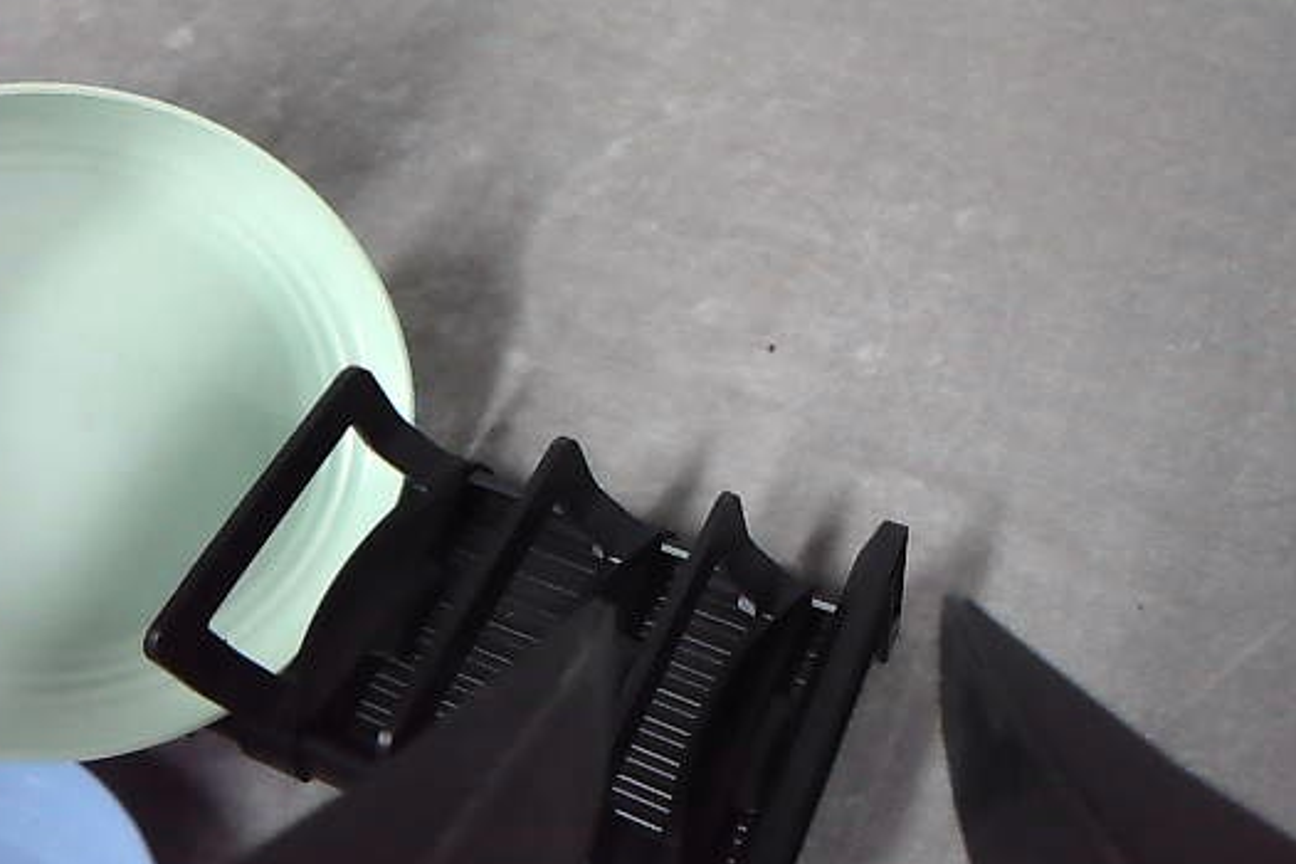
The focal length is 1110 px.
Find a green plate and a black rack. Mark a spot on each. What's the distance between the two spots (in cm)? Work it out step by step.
Green plate: pixel (171, 297), depth ≈ 37.1 cm
Black rack: pixel (746, 662), depth ≈ 34.9 cm
Offset in the image plane ≈ 22.3 cm
Depth offset = 37.1 − 34.9 = 2.2 cm
Straight-line distance = √(offset in the image plane² + depth offset²) = √(22.3² + 2.2²) = 22.4 cm
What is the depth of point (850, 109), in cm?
52.7
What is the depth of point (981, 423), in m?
0.424
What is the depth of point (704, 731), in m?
0.333
